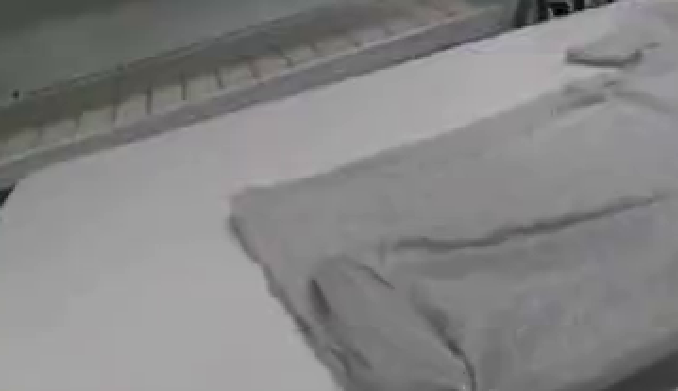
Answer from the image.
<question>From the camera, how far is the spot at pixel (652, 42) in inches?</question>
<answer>Approximately 21.5 inches.</answer>
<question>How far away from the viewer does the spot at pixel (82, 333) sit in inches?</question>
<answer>15.3 inches, roughly.</answer>
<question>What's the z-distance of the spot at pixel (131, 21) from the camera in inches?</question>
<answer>Roughly 51.5 inches.</answer>
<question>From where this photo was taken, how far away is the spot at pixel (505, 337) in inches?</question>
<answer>Close to 9.2 inches.</answer>
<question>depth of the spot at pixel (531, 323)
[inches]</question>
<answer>Estimated at 9.3 inches.</answer>
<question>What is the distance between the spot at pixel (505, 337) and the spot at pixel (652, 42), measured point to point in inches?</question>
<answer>It's about 16.9 inches.</answer>
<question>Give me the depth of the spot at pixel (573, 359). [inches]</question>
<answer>8.4 inches or so.</answer>
